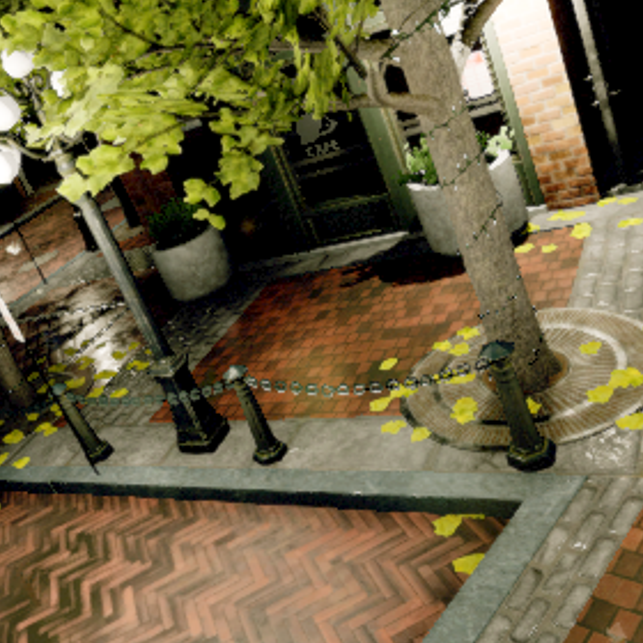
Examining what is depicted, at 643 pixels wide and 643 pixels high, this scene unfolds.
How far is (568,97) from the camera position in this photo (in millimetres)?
7763

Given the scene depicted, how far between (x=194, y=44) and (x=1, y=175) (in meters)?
1.94

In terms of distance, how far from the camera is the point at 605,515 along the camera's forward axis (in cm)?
451

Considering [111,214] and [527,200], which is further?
[111,214]

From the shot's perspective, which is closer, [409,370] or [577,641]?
[577,641]

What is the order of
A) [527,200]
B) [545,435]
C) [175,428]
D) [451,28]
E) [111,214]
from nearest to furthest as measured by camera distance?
[545,435]
[175,428]
[451,28]
[527,200]
[111,214]

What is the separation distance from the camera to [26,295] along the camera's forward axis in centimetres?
1382

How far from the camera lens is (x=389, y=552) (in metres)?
4.95

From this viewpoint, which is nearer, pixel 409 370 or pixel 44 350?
pixel 409 370

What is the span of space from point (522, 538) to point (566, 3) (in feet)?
19.6

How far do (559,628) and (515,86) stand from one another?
5554 millimetres

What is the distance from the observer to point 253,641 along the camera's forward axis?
15.1 feet

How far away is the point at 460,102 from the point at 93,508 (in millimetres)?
4574

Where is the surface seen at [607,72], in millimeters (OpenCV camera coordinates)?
(2958, -2699, 8531)

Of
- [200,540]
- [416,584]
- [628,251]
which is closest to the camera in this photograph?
[416,584]

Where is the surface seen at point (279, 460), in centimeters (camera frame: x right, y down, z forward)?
(-38, 110, 596)

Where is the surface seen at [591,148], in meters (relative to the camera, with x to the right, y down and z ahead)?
(2.68, -1.82, 8.22)

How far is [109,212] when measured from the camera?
62.9ft

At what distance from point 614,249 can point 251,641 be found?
478 cm

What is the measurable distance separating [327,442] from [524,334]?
1673 millimetres

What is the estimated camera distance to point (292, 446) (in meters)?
6.09

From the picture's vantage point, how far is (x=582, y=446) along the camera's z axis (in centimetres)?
506

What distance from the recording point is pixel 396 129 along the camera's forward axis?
870cm
